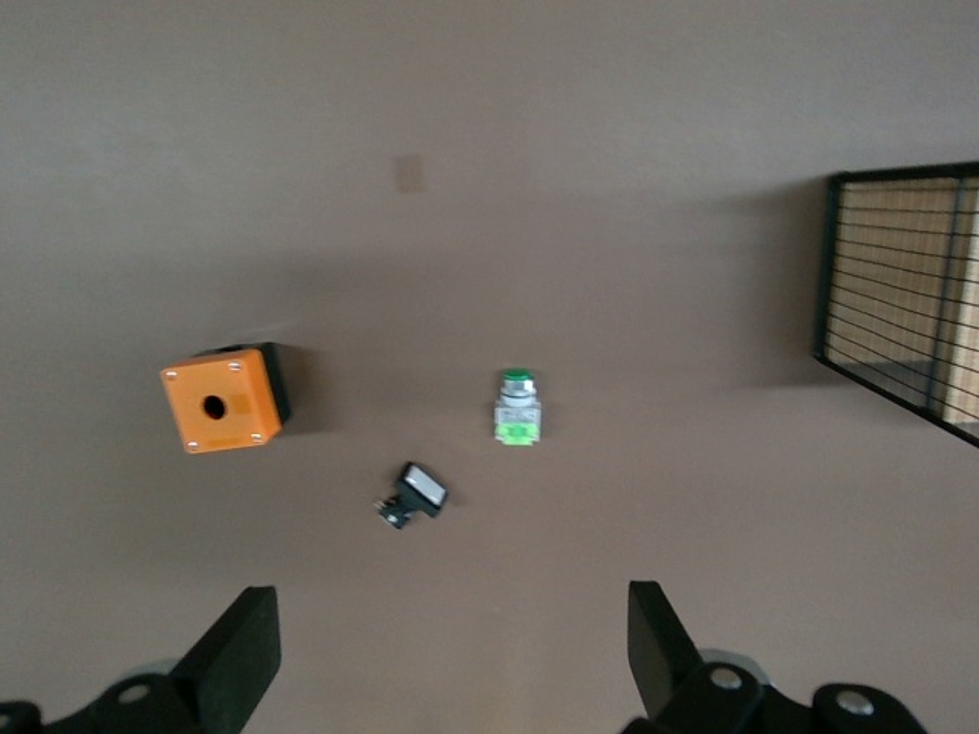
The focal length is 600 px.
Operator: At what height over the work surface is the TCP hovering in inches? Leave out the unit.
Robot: 15.0
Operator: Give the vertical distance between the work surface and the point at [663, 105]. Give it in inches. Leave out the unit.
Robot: 0.0
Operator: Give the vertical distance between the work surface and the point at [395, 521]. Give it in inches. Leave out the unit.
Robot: 0.6
